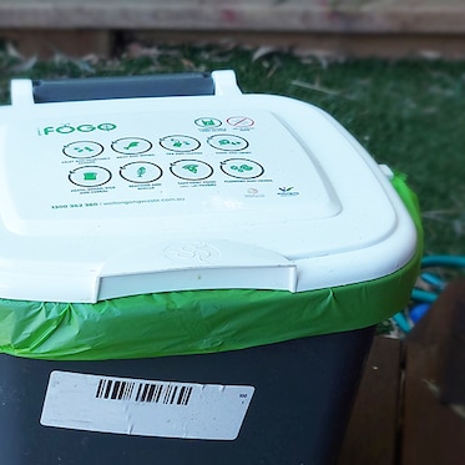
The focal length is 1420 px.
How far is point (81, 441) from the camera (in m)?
0.778
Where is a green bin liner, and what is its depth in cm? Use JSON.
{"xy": [145, 311], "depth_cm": 69.3}
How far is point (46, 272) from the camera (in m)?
0.693
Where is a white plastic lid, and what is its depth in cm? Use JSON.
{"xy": [157, 198], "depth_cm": 73.0}
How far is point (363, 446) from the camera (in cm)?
97.6
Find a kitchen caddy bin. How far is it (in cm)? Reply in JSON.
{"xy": [153, 314], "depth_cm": 69.5}
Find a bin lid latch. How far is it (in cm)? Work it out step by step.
Pixel: (193, 269)
Opposite edges: (99, 274), (296, 267)
Size in pixels = √((296 - 99)² + (274 - 267)²) = 197 px
Real size ≈ 9.6 cm
Distance = focal length · real size / size in pixels = 1420 · 9.6 / 197 = 69.2 cm
